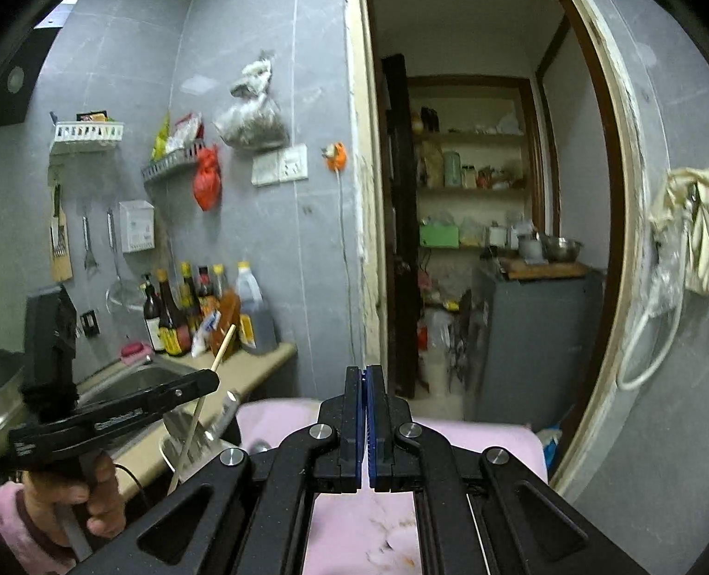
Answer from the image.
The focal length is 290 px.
the surface at 564,139/the surface at 504,178 farther from lens: the surface at 504,178
depth difference (the surface at 232,240 farther than the surface at 322,522): 52.2 cm
farther target (the surface at 299,410, the surface at 460,316): the surface at 460,316
viewer distance to the surface at 409,185: 142.8 cm
distance from the surface at 564,139 to the surface at 322,522: 182.5 cm
the surface at 460,316 → the surface at 232,240 length: 136.1 cm
